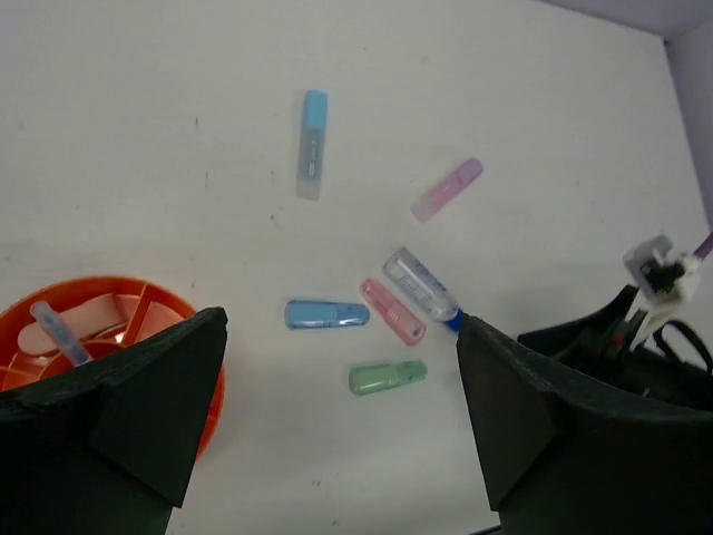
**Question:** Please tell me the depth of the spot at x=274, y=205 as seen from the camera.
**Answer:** Depth: 43.6 cm.

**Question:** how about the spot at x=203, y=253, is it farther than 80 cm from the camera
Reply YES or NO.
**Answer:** NO.

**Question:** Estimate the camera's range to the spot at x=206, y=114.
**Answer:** Roughly 42.6 cm.

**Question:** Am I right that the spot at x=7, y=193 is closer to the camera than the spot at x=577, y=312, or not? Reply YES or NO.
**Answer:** YES.

